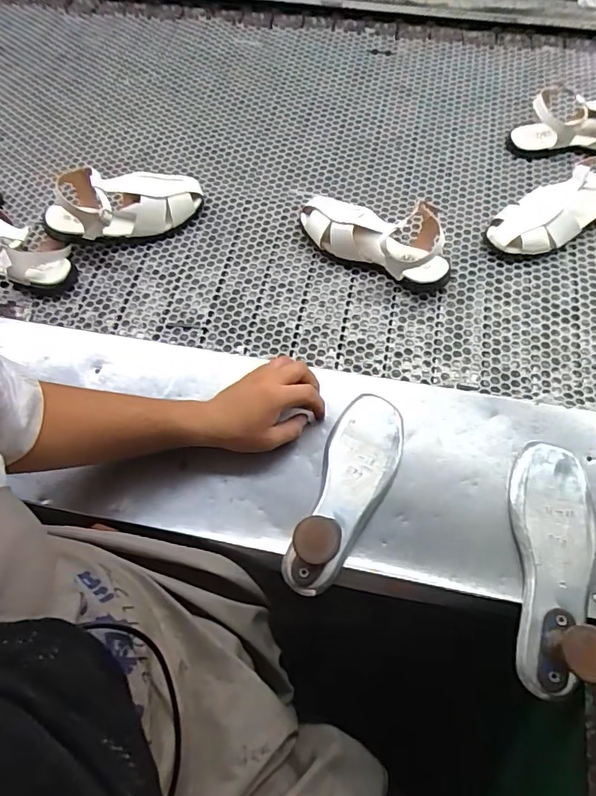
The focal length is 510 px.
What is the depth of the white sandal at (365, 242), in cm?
75.1
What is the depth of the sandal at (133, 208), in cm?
78.7
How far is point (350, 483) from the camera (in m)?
0.520
